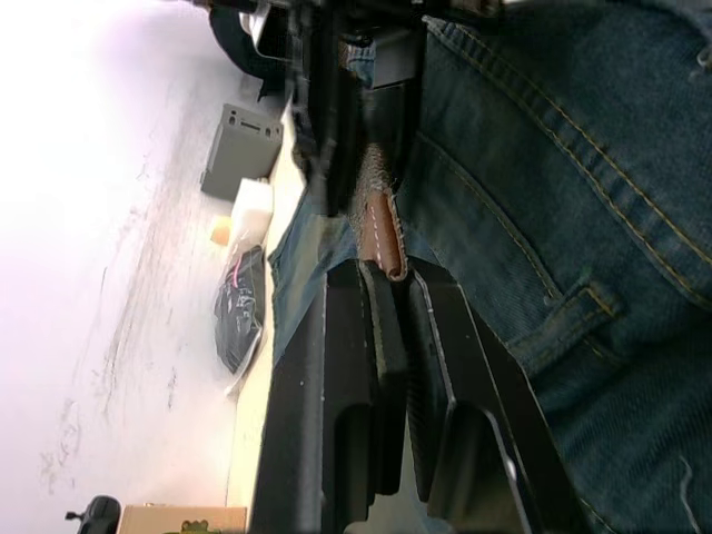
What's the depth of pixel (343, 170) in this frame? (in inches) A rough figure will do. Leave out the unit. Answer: 6
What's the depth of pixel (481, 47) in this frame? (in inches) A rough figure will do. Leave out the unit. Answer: 7
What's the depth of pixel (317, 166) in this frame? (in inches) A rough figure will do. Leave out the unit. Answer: 6
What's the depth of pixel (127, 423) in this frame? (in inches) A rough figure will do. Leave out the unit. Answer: 23
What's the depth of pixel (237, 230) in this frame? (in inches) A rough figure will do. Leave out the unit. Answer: 30
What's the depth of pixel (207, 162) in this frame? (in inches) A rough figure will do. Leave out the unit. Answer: 33
